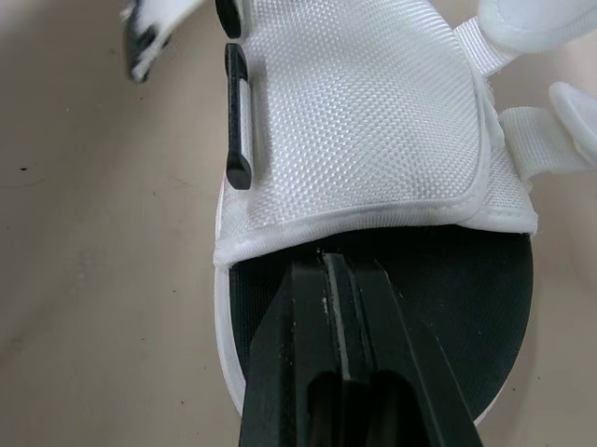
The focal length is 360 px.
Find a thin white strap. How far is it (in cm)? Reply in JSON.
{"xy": [490, 60], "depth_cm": 12.3}
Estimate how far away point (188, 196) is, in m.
0.128
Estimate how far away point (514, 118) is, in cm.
12.2
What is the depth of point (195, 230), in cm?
12.2
